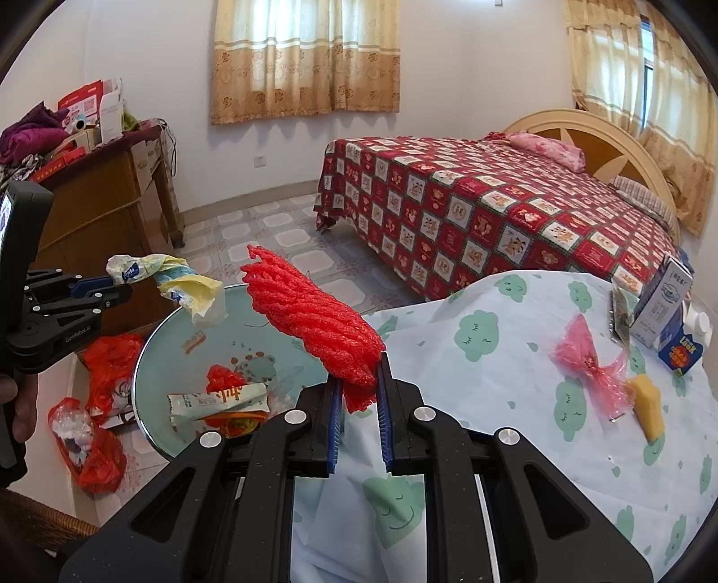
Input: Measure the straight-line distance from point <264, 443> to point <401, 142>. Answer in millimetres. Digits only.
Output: 1340
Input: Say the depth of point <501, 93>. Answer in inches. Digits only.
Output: 75.0
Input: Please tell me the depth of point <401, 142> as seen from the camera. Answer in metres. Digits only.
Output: 1.148
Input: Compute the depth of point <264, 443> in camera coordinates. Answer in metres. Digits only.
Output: 0.063
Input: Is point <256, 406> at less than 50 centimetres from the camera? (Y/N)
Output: Y.
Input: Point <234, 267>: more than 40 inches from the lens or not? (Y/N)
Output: Y.
